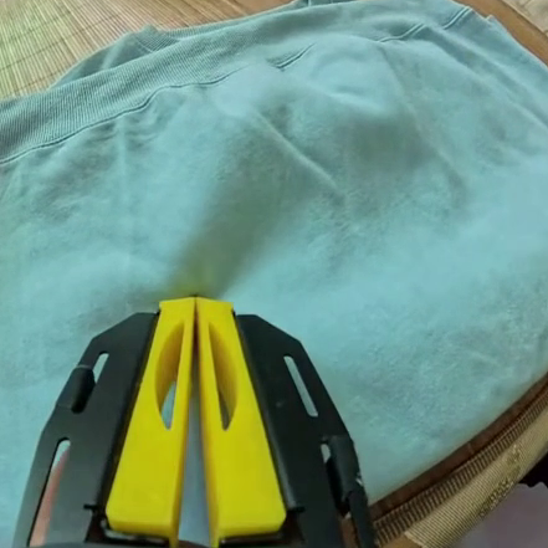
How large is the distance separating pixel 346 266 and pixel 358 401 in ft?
0.206

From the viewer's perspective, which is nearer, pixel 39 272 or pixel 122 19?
pixel 39 272

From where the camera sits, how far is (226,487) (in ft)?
0.205

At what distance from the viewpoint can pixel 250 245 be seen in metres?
0.172

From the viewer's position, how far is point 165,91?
0.217 metres

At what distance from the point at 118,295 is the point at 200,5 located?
0.334 meters

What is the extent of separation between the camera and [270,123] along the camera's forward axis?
19.1cm

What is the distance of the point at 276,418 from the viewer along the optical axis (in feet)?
0.259

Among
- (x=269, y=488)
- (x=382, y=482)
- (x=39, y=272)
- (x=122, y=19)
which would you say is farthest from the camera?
(x=122, y=19)

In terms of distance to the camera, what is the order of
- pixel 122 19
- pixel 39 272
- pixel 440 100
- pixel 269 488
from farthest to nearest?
1. pixel 122 19
2. pixel 440 100
3. pixel 39 272
4. pixel 269 488

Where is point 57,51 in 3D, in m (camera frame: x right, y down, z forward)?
(-0.199, -0.232, 0.269)

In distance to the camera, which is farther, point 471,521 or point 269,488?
point 471,521

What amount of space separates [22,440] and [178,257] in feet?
0.382

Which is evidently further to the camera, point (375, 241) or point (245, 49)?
point (245, 49)

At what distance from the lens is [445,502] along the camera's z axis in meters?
0.157

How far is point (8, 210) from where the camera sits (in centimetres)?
17.4

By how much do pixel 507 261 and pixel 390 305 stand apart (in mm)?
81

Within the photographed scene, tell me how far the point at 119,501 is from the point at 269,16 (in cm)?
34.9

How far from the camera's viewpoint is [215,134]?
19.0 centimetres

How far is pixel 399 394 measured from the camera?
14.2 cm

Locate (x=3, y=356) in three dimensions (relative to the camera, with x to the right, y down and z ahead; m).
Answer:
(-0.135, 0.039, 0.138)

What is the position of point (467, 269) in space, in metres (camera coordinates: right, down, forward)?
(0.101, -0.005, 0.172)
